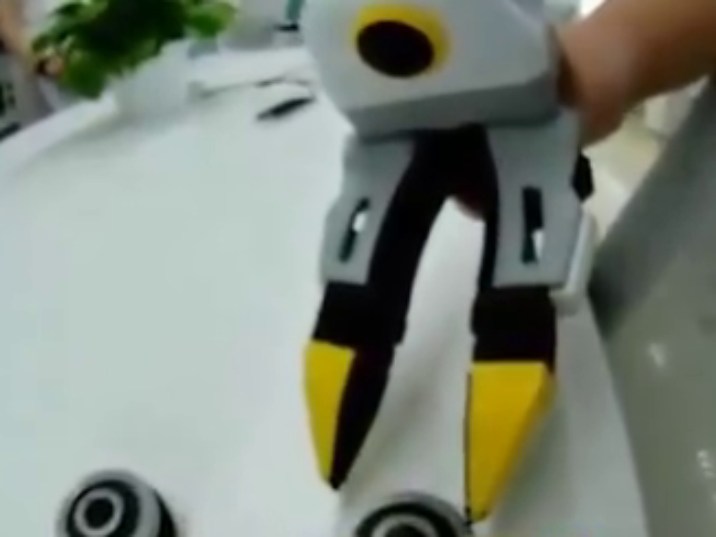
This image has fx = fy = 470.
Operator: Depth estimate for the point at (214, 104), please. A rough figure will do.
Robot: Around 0.76 meters.
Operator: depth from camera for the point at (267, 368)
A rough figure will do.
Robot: Around 0.21 meters.
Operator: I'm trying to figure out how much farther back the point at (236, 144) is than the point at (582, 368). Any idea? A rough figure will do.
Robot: Around 0.33 meters.
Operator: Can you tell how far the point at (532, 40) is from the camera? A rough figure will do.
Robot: Around 0.11 meters.
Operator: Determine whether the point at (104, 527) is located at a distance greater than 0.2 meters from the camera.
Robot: No.
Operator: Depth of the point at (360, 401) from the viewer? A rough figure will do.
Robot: Around 0.15 meters.
